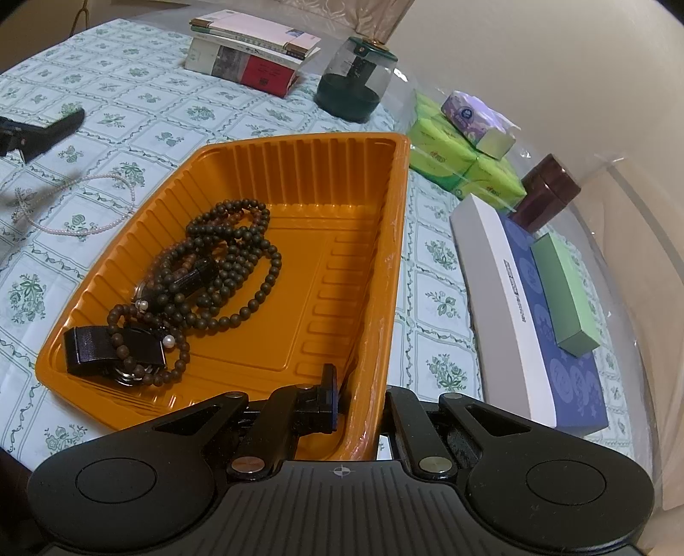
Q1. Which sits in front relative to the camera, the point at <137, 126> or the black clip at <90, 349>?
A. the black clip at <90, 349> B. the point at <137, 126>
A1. A

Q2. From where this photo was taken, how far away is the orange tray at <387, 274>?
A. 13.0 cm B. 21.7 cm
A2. A

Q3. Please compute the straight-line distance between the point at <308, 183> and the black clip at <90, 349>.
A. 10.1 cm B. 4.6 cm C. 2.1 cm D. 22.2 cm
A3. D

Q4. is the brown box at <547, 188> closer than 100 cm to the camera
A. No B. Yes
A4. B

